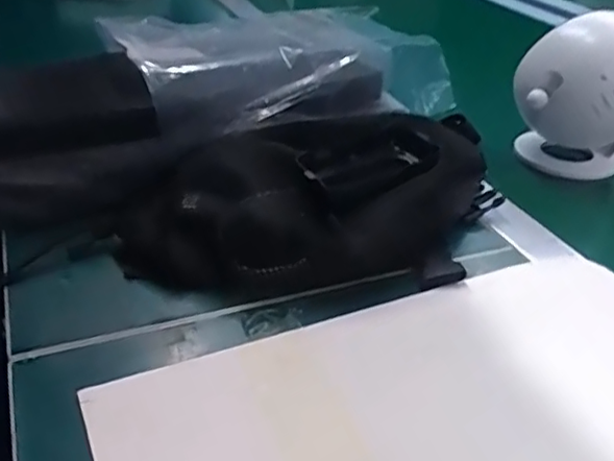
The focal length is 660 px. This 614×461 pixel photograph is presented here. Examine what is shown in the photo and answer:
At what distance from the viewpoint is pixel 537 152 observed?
2.070 ft

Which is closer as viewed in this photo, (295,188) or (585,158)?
(295,188)

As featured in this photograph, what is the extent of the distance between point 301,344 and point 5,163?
240 millimetres

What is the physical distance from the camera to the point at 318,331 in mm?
401

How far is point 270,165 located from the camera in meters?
0.460

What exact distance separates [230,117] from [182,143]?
0.041 m

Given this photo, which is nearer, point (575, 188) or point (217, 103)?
point (217, 103)

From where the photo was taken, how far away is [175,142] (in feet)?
1.596

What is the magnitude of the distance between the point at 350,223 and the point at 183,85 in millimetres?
157

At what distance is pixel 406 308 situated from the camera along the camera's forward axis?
0.418 m

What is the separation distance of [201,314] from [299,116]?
0.187 meters

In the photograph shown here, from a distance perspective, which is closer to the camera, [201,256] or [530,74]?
[201,256]

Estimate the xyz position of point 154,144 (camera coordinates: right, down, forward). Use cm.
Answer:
(-11.2, -6.3, 48.0)

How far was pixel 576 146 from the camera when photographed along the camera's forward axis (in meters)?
0.616

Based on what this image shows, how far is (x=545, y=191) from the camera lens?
82.9cm

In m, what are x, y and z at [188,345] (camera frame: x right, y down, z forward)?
(-0.071, 0.069, 0.389)

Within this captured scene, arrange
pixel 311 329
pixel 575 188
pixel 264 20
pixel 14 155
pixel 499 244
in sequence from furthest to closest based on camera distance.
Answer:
pixel 575 188, pixel 264 20, pixel 499 244, pixel 14 155, pixel 311 329

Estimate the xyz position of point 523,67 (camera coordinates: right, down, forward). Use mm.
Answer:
(186, -140, 572)

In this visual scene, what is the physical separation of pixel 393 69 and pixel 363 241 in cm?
17.9

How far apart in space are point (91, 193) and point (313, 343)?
0.209m

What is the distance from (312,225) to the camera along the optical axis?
1.443 ft

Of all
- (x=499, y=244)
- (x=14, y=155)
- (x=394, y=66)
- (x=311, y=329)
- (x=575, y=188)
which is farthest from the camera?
(x=575, y=188)

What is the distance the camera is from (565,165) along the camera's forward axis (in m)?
0.632
